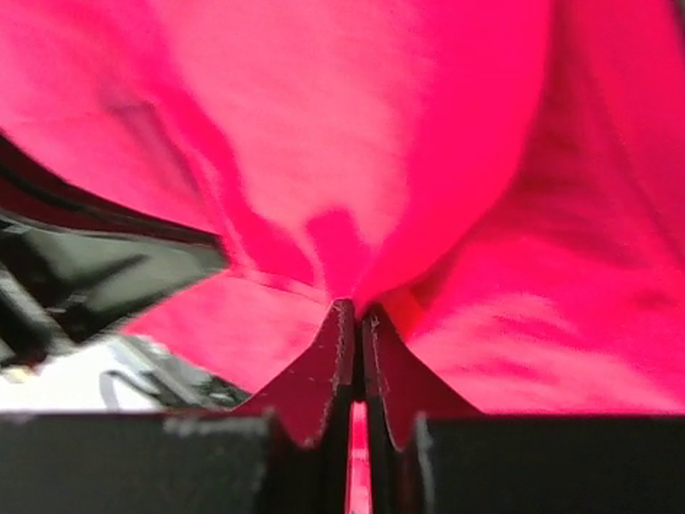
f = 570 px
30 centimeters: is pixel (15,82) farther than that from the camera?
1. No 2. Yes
2
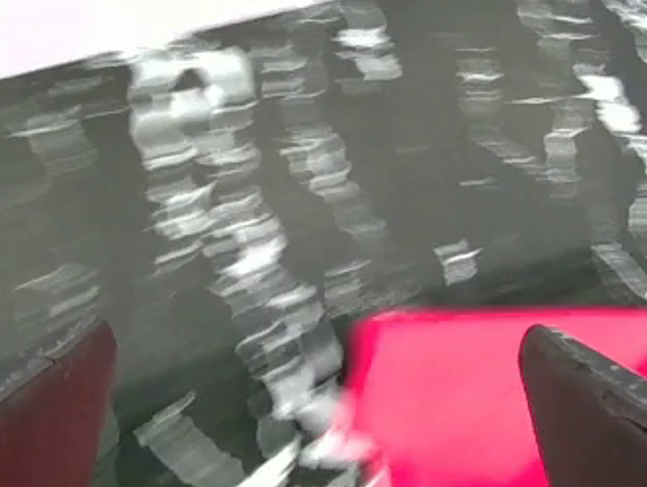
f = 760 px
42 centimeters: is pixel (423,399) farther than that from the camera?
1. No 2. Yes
1
